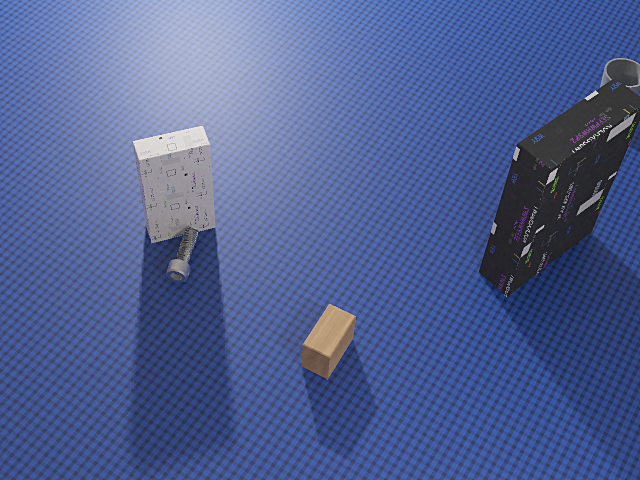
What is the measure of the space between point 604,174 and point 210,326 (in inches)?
22.55

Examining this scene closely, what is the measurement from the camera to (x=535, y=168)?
3.932 feet

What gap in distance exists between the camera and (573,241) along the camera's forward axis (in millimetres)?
1440

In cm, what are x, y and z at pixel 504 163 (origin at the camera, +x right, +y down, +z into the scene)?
(29.0, -12.0, 154.9)

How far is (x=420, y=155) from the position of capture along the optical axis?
1.551 meters

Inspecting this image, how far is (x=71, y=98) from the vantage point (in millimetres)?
1593

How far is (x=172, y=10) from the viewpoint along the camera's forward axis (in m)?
1.733

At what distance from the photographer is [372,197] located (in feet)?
4.906

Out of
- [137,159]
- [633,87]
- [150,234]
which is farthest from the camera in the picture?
[633,87]

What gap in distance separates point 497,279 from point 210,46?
0.653 m

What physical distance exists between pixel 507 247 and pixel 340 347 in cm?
26.5

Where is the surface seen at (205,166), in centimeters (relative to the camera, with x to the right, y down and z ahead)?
(-15.5, -10.0, 133.4)

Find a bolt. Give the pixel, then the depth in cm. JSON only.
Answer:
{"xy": [183, 256], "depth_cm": 138.5}

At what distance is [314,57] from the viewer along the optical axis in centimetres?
167.6

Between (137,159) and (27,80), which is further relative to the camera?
(27,80)

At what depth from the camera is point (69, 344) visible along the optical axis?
1.318m

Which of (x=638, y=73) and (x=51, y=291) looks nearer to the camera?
(x=51, y=291)

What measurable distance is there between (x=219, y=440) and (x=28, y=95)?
691 mm
